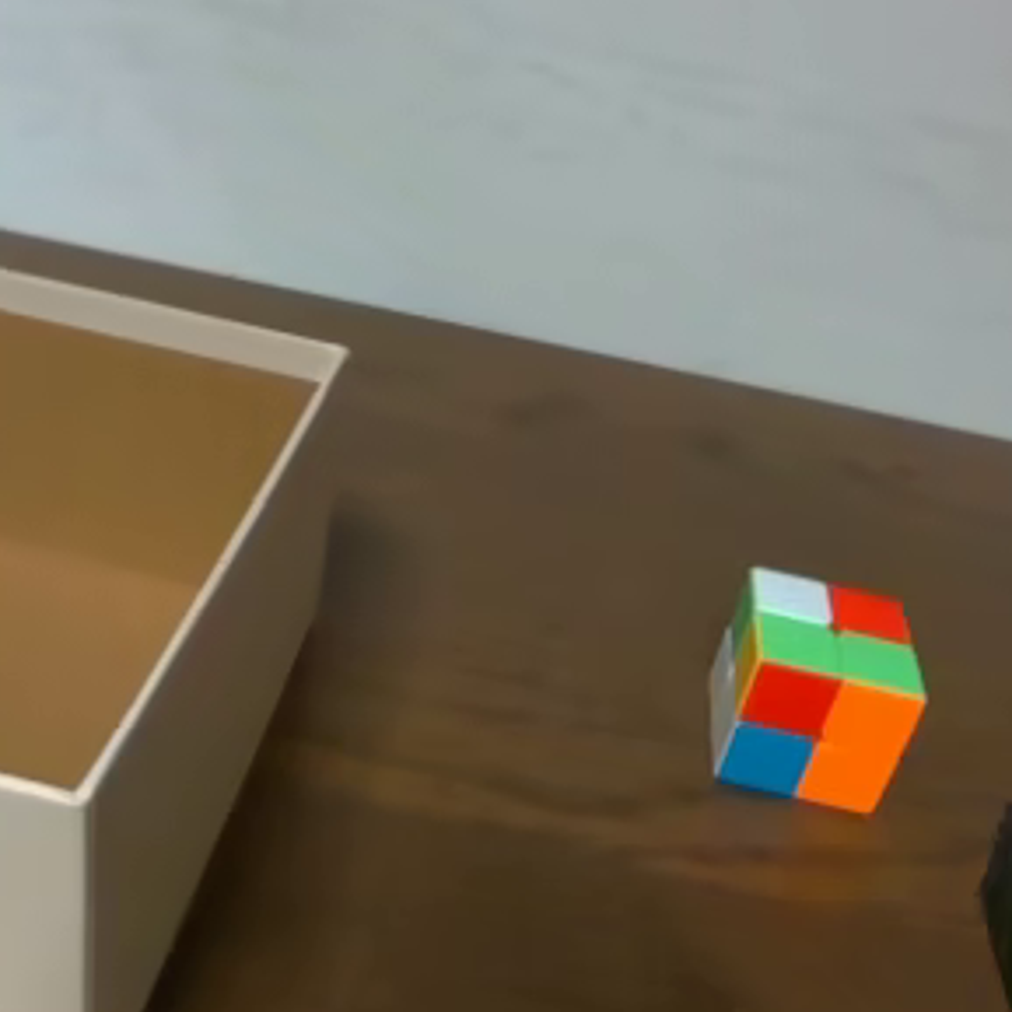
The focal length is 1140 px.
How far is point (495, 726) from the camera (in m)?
0.357
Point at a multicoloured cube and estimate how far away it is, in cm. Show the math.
Location: (817, 674)
Opposite edges: (794, 795), (841, 586)
Span in pixels = √((841 − 794)² + (795 − 586)²) = 214 px
True span ≈ 6.6 cm
Depth = focal length × true span / span in pixels = 1140 × 6.6 / 214 = 35.2 cm
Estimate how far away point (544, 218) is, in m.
0.572
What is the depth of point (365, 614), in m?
0.394
